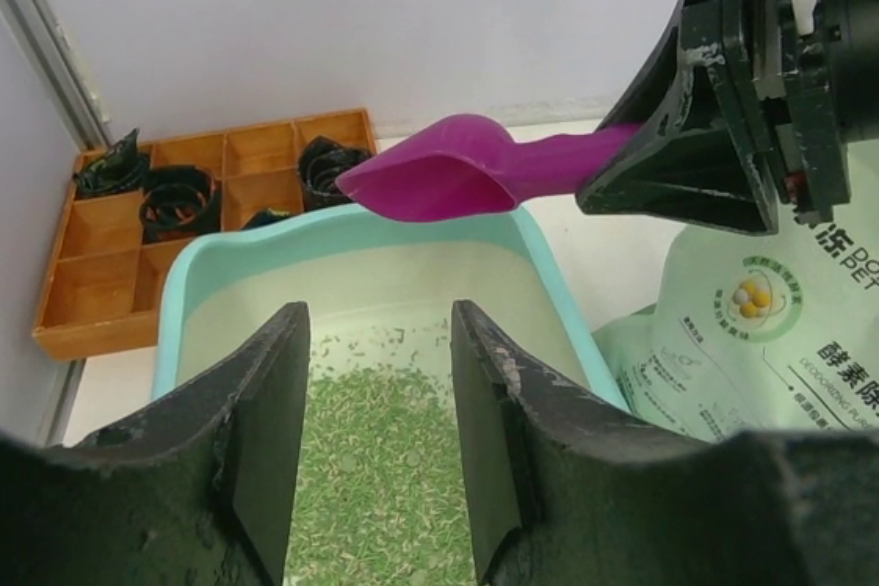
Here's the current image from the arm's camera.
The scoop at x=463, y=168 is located 179 millimetres from the end effector's fingertips.
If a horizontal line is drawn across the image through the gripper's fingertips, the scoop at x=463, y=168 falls above it.
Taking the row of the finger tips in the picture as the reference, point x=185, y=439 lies below it.
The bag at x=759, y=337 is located 286 millimetres from the end effector's fingertips.
